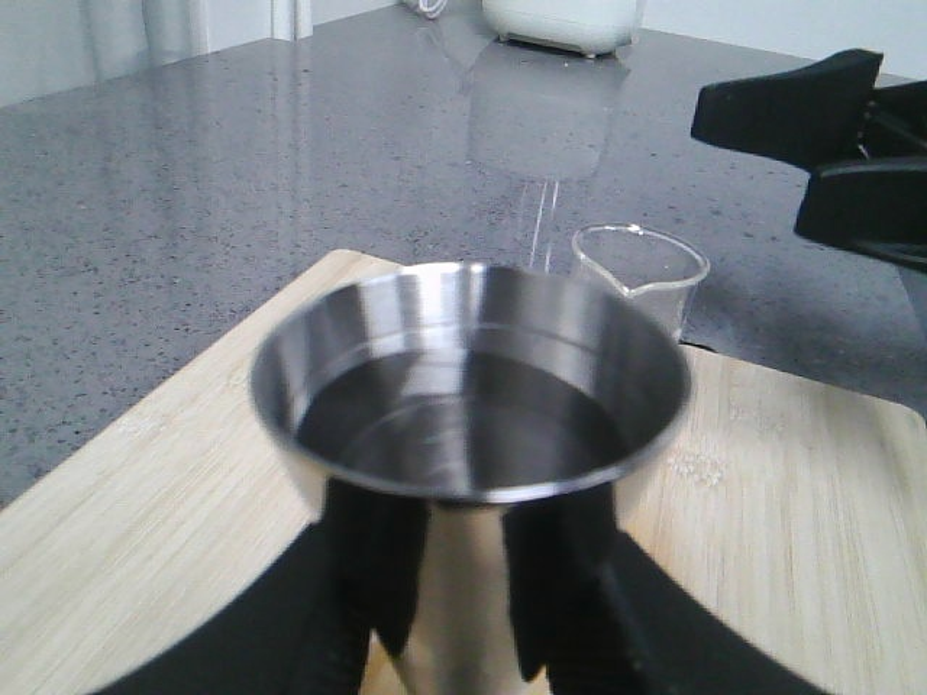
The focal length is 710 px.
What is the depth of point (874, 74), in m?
0.281
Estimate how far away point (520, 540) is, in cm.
6.3
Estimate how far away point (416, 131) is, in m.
0.599
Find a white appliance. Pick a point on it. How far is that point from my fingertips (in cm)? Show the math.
Where the fingertips would meet: at (462, 521), depth ~ 11.6 cm
White appliance: at (590, 28), depth ~ 89.4 cm
Forward = object depth - fingertip depth = 89.4 - 11.6 = 77.8 cm
Right of the fingertips ~ 15.7 cm
Down from the fingertips ~ -39.4 cm
Total distance = sqrt(forward**2 + right**2 + down**2) = sqrt(77.8**2 + 15.7**2 + (-39.4)**2) = 88.6 cm
